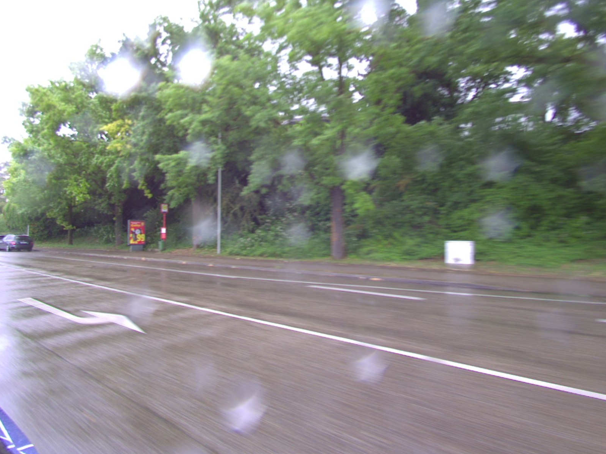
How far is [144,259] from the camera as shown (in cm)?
2201

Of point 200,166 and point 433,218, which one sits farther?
point 433,218

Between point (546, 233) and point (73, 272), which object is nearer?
point (73, 272)

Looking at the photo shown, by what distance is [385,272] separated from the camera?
13570 mm

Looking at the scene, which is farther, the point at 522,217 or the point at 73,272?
the point at 522,217

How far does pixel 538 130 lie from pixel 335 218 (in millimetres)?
10437

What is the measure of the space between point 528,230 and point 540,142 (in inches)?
148

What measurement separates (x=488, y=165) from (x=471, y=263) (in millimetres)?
5092

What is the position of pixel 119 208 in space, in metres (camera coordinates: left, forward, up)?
(15.35, 31.38, 1.45)

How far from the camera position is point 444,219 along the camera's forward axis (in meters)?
17.0

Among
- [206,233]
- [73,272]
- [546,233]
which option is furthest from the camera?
[206,233]

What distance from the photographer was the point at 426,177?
1765cm

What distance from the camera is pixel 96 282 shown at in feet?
36.2

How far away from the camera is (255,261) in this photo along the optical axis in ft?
62.3

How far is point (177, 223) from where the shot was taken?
3195cm

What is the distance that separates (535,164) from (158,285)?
15.6 m

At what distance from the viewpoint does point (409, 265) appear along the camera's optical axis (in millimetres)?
14520

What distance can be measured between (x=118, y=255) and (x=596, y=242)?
26.4 m

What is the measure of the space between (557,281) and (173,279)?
36.8 ft

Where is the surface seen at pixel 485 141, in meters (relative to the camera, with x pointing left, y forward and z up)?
(-8.88, 18.66, 4.05)

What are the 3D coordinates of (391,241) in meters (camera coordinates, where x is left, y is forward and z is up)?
(-3.91, 16.95, -0.63)

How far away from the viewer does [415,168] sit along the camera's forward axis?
1769 cm

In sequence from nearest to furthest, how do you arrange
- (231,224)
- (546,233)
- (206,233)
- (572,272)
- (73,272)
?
(572,272) < (73,272) < (546,233) < (231,224) < (206,233)
